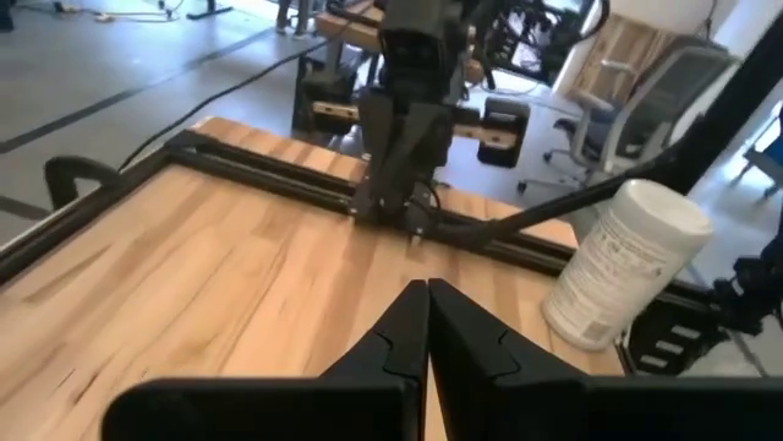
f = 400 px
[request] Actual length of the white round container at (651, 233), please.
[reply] 22.9 centimeters
